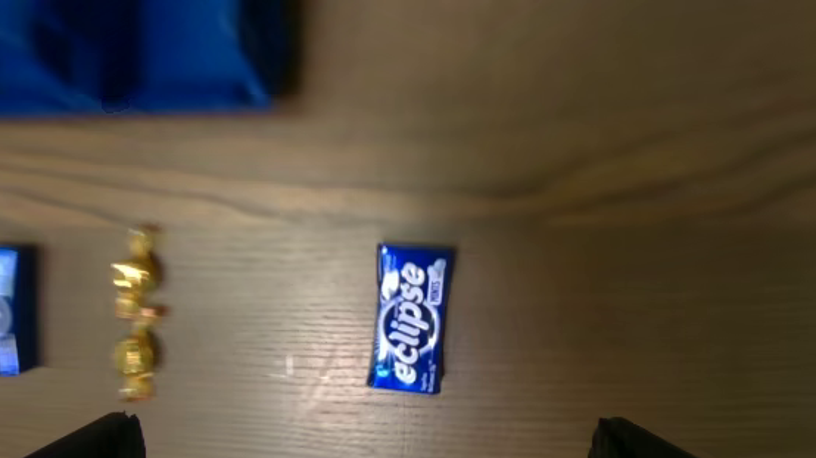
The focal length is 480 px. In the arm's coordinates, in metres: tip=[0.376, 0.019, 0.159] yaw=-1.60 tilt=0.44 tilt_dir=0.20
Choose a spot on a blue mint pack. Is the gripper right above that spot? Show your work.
Blue mint pack: at (414, 267)
Spot straight below the gripper: (406, 310)
Error right in the image ≈ 0.004 m
Error up in the image ≈ 0.023 m
Image right, in the arm's axes = (cos(yaw), sin(yaw)) = (cos(-1.60), sin(-1.60)) = (-0.029, -1.000)
Image up, in the arm's axes = (-sin(yaw), cos(yaw)) = (1.000, -0.029)
Move = error right * image right + error up * image up = 0.004 * (-0.029, -1.000) + 0.023 * (1.000, -0.029) = (0.023, -0.005) m
Target = tip + move = (0.376, 0.019) + (0.023, -0.005) = (0.399, 0.014) m
Distance to move = sqrt(0.023^2 + (-0.005)^2) = 0.024 m
Lined up (within 0.02 m)? 0.024 >= 0.02, so no
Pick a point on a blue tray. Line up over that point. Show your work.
Blue tray: at (212, 74)
Spot straight below the gripper: (406, 310)
Error right in the image ≈ -0.112 m
Error up in the image ≈ 0.127 m
Image right, in the arm's axes = (cos(yaw), sin(yaw)) = (cos(-1.60), sin(-1.60)) = (-0.029, -1.000)
Image up, in the arm's axes = (-sin(yaw), cos(yaw)) = (1.000, -0.029)
Move = error right * image right + error up * image up = -0.112 * (-0.029, -1.000) + 0.127 * (1.000, -0.029) = (0.130, 0.108) m
Target = tip + move = (0.376, 0.019) + (0.130, 0.108) = (0.506, 0.127) m
Distance to move = sqrt(0.130^2 + 0.108^2) = 0.169 m
Lined up to begin with (within 0.02 m)? 0.169 >= 0.02, so no
